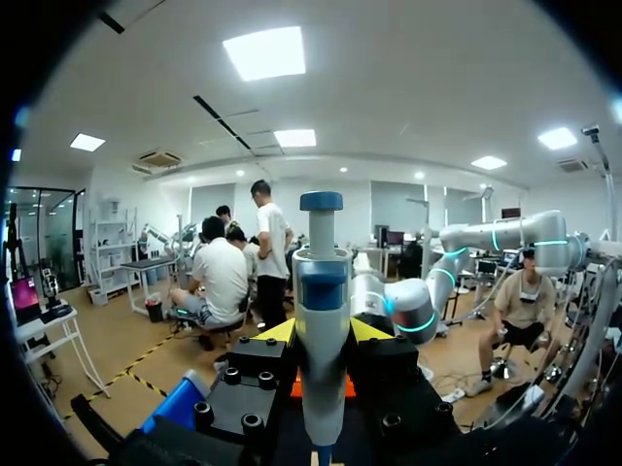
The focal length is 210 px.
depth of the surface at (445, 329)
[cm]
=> 195.4
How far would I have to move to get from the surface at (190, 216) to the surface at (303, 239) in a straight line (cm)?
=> 397.1
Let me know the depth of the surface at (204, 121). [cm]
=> 200.5
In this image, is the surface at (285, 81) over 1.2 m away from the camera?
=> Yep
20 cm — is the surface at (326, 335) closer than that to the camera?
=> Yep
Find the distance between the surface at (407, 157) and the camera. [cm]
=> 360.1
